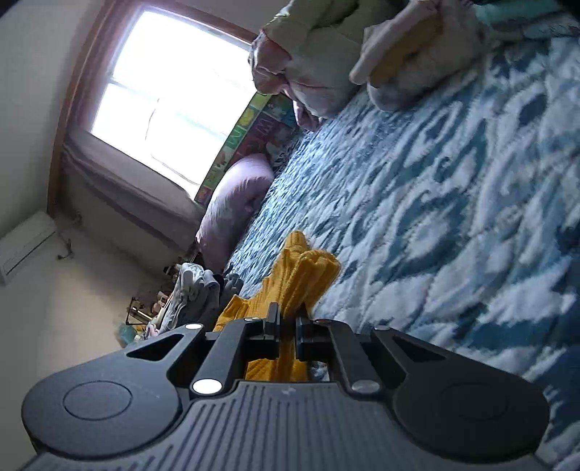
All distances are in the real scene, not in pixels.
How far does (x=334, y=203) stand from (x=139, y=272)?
2481 mm

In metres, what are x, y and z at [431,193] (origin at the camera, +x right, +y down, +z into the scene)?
(0.114, -0.040, 0.187)

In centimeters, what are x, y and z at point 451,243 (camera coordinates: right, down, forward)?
(10.3, -0.1, 14.6)

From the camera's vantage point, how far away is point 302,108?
1065 millimetres

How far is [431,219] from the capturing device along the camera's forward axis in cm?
17.3

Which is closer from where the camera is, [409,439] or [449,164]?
[409,439]

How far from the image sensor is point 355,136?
0.49 m

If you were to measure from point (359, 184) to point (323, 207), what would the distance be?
0.10 meters

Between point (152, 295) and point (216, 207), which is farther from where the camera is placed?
point (152, 295)

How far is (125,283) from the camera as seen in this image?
2.16 metres

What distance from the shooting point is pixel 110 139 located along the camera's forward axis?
71.04 inches

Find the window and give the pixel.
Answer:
(170, 98)

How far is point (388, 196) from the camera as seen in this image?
0.25 m

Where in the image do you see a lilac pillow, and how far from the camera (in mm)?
[236, 205], 1394 mm

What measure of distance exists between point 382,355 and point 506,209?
0.12 meters

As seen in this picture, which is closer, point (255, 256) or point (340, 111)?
point (255, 256)

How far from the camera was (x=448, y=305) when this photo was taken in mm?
126

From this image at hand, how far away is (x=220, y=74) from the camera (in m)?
1.58

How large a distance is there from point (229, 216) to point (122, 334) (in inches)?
52.41
